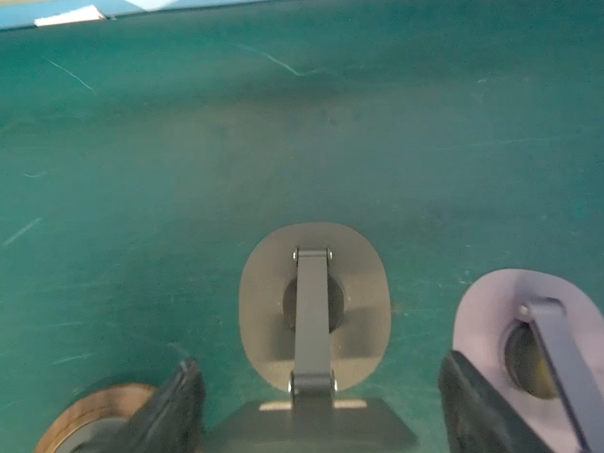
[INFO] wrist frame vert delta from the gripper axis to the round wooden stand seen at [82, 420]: 0.080 m down
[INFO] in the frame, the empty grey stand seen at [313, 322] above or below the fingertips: above
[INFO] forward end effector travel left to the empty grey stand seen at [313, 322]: 0.045 m
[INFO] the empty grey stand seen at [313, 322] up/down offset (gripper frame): 0.030 m down
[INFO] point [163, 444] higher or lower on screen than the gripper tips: lower
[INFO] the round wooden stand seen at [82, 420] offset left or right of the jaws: 0.113 m left
